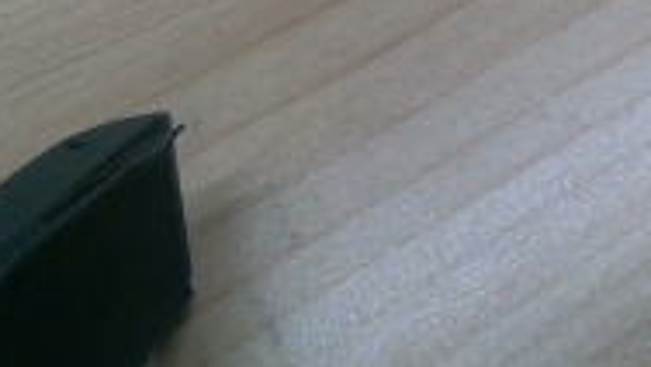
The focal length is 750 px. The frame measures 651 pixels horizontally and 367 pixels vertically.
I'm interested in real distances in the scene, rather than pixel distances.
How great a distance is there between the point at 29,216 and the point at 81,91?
0.05 meters

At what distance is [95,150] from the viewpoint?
0.265 feet

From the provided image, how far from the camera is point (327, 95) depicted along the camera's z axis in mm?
110

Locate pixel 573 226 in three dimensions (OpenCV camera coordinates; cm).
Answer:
(3.3, 0.6, 9.7)

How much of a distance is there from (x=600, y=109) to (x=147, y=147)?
6.0 cm

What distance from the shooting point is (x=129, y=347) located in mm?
83

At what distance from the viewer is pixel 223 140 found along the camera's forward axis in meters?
0.11

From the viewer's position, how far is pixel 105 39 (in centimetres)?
11.9

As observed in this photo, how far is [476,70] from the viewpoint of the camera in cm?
10.7

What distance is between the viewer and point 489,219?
99 mm

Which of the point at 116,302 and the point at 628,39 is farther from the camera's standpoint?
the point at 628,39

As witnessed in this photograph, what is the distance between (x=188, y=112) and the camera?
0.370 ft

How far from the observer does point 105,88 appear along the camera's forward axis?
4.59 inches

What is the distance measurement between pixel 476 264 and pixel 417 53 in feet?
0.11

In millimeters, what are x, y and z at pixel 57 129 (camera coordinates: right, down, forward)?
(-37, -8, 115)

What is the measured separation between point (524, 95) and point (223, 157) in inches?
1.70

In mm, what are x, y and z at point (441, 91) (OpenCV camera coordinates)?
(17, -13, 107)

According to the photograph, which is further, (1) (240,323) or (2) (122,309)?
(1) (240,323)

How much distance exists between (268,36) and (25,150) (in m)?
0.04

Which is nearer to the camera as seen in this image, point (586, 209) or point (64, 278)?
point (64, 278)

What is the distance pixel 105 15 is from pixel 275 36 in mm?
27
